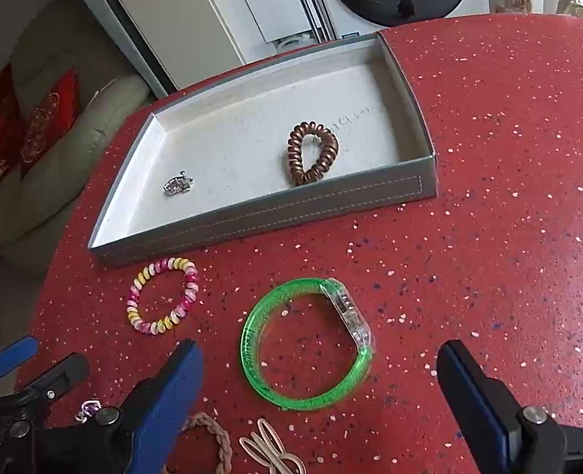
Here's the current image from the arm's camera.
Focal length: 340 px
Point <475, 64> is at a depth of 27.9 centimetres.
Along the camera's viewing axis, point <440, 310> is 16.9 centimetres out.
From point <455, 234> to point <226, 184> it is 19.1 centimetres.
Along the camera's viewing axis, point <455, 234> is 19.0 centimetres out.
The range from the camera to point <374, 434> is 14.6 centimetres.
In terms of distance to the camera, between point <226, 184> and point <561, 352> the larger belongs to point <226, 184>.
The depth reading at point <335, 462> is 14.4 centimetres.
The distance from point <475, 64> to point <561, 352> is 28.5 centimetres.
